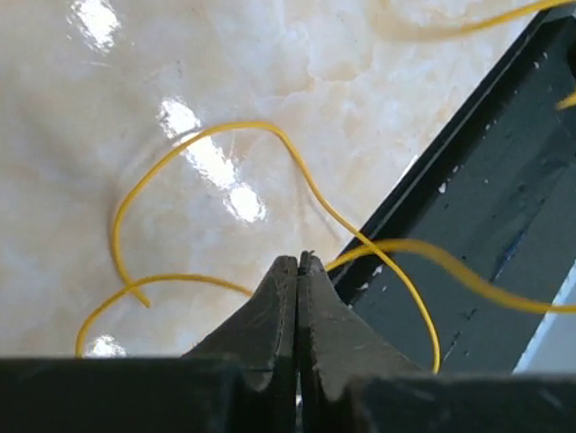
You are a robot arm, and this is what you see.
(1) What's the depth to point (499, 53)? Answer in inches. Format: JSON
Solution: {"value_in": 10.7}
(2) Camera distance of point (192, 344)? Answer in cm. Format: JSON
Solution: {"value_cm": 18.8}
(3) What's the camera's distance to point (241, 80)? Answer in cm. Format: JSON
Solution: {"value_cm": 18.9}
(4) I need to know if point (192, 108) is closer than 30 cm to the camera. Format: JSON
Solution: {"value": true}
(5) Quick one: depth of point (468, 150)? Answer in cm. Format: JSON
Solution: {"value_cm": 26.3}
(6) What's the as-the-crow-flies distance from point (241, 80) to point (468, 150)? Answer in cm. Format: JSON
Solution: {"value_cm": 13.1}
